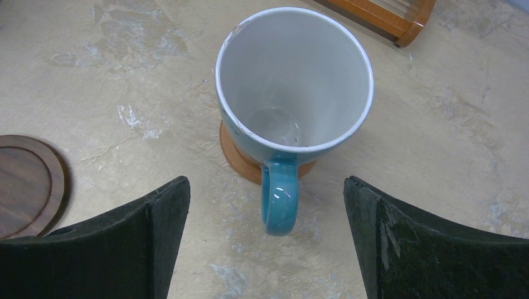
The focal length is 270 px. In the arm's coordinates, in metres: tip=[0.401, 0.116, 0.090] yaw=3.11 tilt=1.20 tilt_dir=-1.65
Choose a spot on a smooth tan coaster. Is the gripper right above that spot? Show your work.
Smooth tan coaster: pixel (247, 167)
Going straight down, the gripper lands at: (266, 181)
Offset right in the picture ≈ -0.009 m
Offset up in the picture ≈ 0.026 m
Picture right, in the arm's axes = (cos(yaw), sin(yaw)) = (cos(3.11), sin(3.11)) = (-1.000, 0.032)
Picture up, in the arm's axes = (-sin(yaw), cos(yaw)) = (-0.032, -1.000)
Move = offset right · picture right + offset up · picture up = -0.009 · (-1.000, 0.032) + 0.026 · (-0.032, -1.000) = (0.008, -0.026) m
Target = tip + move = (0.401, 0.116) + (0.008, -0.026) = (0.409, 0.090) m
Length of the move = √(0.008² + (-0.026)²) = 0.027 m
Lined up (within 0.02 m)? 0.027 ≥ 0.02, so no
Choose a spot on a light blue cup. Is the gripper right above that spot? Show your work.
Light blue cup: pixel (294, 73)
Going straight down, the gripper lands at: (266, 181)
Offset right in the picture ≈ 0.021 m
Offset up in the picture ≈ 0.078 m
Picture right, in the arm's axes = (cos(yaw), sin(yaw)) = (cos(3.11), sin(3.11)) = (-1.000, 0.032)
Picture up, in the arm's axes = (-sin(yaw), cos(yaw)) = (-0.032, -1.000)
Move = offset right · picture right + offset up · picture up = 0.021 · (-1.000, 0.032) + 0.078 · (-0.032, -1.000) = (-0.023, -0.077) m
Target = tip + move = (0.401, 0.116) + (-0.023, -0.077) = (0.378, 0.039) m
Length of the move = √((-0.023)² + (-0.077)²) = 0.080 m
Lined up (within 0.02 m)? 0.080 ≥ 0.02, so no
